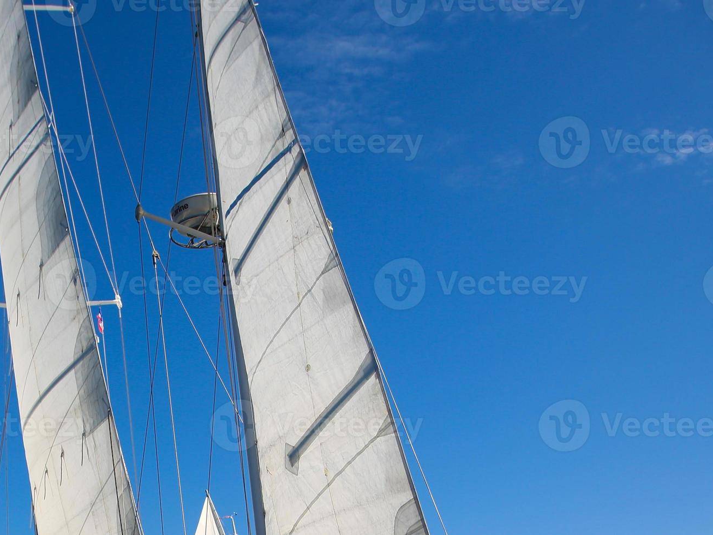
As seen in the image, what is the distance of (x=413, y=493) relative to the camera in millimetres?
7902

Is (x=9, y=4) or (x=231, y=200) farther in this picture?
(x=9, y=4)

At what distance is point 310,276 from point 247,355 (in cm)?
130

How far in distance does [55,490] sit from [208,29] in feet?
27.3

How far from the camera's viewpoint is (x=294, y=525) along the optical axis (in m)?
8.74

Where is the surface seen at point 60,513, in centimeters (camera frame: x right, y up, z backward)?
(-508, -422, -1400)

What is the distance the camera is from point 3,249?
16113 mm

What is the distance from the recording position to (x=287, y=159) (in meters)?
9.83

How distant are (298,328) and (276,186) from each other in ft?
6.01

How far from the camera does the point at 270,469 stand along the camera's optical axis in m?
9.13

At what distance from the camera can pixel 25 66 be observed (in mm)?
16594

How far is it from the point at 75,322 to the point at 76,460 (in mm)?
2400

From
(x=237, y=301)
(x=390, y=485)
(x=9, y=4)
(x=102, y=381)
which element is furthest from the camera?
(x=9, y=4)

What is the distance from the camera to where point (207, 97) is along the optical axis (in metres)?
11.1

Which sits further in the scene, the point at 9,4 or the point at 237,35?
the point at 9,4

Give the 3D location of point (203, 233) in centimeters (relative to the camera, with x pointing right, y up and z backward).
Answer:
(-220, 49, -1166)

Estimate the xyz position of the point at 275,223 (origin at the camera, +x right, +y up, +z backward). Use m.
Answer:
(-0.97, 0.53, -9.76)

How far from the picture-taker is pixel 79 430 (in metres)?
14.1

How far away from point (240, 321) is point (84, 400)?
18.5ft

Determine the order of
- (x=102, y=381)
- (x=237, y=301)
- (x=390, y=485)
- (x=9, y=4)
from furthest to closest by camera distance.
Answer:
(x=9, y=4) → (x=102, y=381) → (x=237, y=301) → (x=390, y=485)

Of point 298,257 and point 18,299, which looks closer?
point 298,257

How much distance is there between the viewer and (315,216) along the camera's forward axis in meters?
9.38

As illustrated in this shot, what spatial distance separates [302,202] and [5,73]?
1044 cm
